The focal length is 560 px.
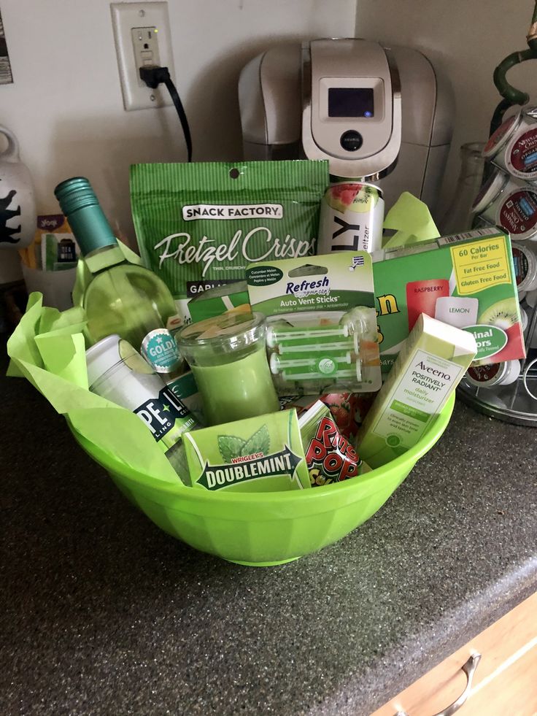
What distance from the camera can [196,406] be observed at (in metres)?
0.55

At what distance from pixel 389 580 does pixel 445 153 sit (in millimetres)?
620

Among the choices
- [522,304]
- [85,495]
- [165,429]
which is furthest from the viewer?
[522,304]

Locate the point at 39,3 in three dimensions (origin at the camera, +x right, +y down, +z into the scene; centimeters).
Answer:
(-31, -48, 77)

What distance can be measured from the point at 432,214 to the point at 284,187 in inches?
13.3

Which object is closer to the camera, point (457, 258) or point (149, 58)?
point (457, 258)

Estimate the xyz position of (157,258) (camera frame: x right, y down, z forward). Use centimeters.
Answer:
(-14, -12, 70)

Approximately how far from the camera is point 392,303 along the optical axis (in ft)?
1.82

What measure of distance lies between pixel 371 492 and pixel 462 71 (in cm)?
74

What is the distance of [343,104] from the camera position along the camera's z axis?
759 millimetres

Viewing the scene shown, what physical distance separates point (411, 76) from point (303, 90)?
163 mm

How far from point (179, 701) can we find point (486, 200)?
610 mm

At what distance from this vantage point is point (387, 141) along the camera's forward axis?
2.46 feet

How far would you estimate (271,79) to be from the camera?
794 millimetres

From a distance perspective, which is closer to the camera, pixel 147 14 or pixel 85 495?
pixel 85 495

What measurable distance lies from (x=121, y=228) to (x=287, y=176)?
0.39 metres

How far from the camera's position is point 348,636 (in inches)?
18.4

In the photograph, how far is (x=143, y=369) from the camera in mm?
521

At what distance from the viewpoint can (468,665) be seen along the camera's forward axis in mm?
577

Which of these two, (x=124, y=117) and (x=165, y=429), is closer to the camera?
(x=165, y=429)

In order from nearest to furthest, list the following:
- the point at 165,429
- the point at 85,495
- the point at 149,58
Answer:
the point at 165,429 → the point at 85,495 → the point at 149,58

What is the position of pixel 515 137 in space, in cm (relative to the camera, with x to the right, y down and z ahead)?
(27, -24, 63)

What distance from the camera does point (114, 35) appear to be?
2.75 ft
